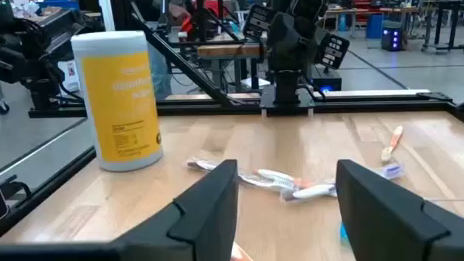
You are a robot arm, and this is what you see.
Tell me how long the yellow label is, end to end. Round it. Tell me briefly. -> Best guess, 16 cm.
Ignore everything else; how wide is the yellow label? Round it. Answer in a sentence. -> My estimate is 9 cm.
